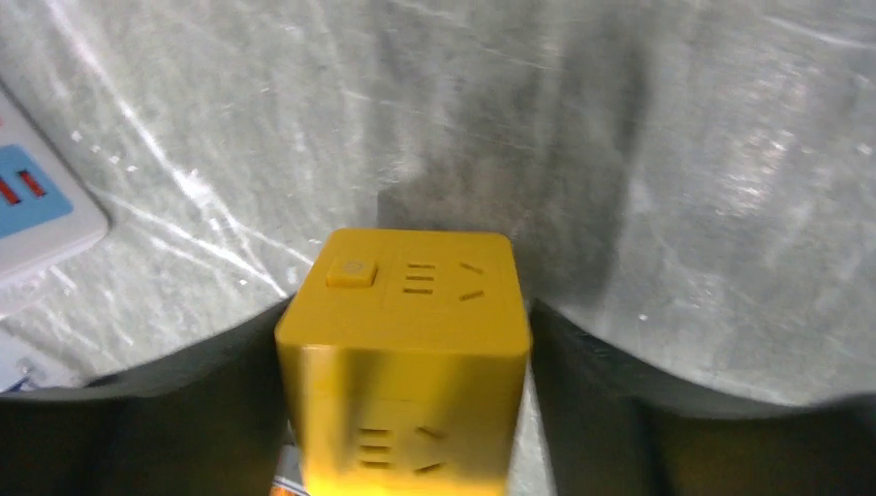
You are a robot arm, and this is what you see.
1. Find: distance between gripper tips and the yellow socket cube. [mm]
51 millimeters
